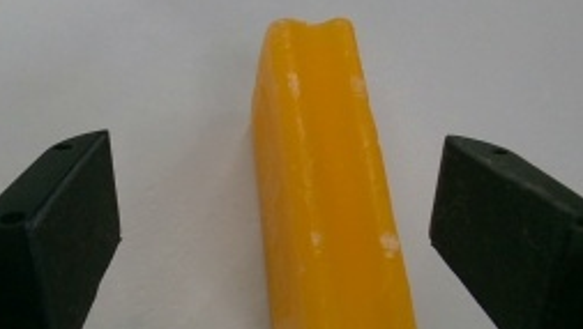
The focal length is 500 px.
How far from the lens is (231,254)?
0.196 metres

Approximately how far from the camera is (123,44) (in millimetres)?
228

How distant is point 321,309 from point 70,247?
69 mm

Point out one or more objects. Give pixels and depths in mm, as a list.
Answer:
- yellow bar [330,189]: 143 mm

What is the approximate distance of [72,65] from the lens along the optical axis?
218 millimetres

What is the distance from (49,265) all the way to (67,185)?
0.015m

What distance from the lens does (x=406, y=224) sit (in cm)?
21.7

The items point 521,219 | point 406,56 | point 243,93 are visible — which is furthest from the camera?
point 406,56

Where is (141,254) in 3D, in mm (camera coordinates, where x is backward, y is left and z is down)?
(-189, 58, 35)

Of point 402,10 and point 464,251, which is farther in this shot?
point 402,10

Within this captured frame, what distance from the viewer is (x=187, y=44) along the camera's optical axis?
0.234m

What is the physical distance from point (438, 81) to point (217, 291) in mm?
148

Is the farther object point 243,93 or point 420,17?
point 420,17

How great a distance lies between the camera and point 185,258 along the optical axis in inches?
7.54

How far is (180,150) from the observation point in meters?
0.211

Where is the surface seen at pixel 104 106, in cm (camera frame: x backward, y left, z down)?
(-21.2, 8.2, -2.5)

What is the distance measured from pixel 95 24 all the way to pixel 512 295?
0.212 m

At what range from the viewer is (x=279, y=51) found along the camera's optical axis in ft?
0.528
